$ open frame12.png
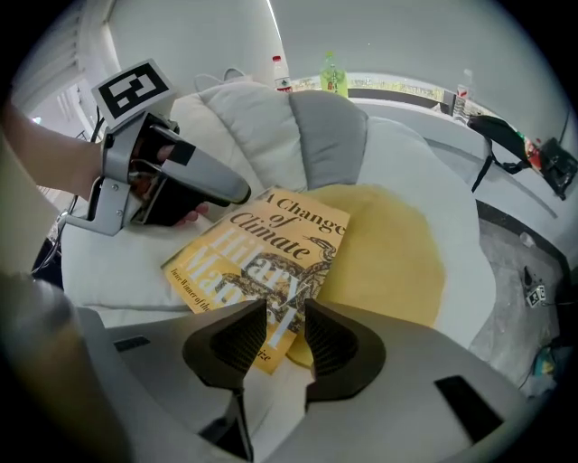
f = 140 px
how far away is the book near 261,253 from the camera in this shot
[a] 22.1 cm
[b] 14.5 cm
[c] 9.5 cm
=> [b] 14.5 cm
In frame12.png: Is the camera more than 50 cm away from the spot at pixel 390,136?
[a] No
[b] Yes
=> [a] No
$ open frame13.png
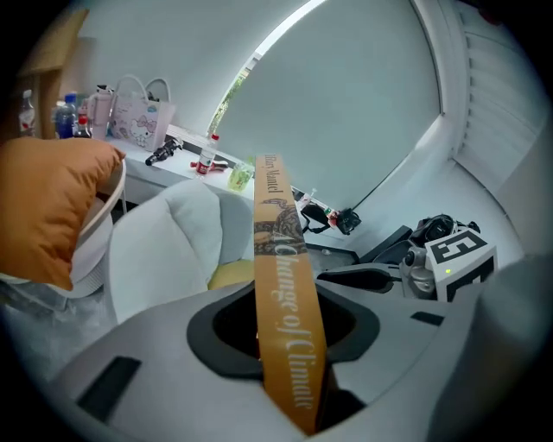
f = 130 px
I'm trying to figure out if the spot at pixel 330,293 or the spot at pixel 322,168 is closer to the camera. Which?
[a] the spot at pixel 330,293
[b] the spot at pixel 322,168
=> [a] the spot at pixel 330,293
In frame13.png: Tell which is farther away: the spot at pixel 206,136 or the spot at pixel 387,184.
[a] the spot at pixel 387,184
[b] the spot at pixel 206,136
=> [a] the spot at pixel 387,184
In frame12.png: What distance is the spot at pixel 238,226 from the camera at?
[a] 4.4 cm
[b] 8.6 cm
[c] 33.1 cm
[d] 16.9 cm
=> [d] 16.9 cm
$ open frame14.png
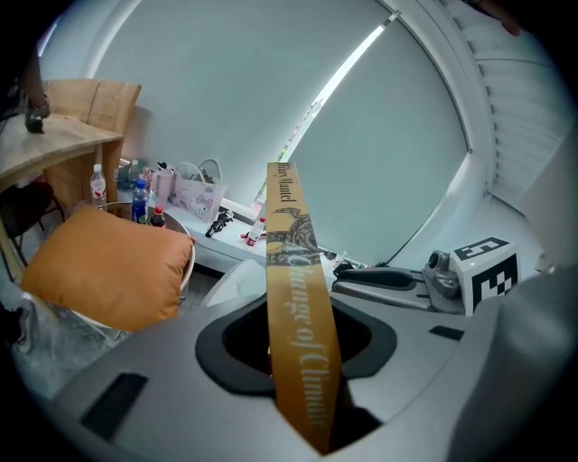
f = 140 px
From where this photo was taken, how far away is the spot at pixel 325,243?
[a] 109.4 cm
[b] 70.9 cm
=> [a] 109.4 cm
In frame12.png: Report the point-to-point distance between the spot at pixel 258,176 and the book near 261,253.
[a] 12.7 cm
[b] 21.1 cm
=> [b] 21.1 cm
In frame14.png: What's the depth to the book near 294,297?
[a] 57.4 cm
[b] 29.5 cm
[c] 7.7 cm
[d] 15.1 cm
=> [c] 7.7 cm
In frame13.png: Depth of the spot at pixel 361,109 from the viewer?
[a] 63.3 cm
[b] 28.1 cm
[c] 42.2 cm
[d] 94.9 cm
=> [a] 63.3 cm
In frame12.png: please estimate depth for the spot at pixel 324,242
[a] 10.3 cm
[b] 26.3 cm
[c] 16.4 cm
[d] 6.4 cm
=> [c] 16.4 cm
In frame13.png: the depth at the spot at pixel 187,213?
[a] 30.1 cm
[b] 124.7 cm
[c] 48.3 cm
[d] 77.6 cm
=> [a] 30.1 cm
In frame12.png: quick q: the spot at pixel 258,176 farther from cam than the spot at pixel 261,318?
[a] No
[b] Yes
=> [b] Yes
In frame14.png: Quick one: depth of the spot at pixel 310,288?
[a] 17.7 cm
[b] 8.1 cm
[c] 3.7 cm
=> [b] 8.1 cm
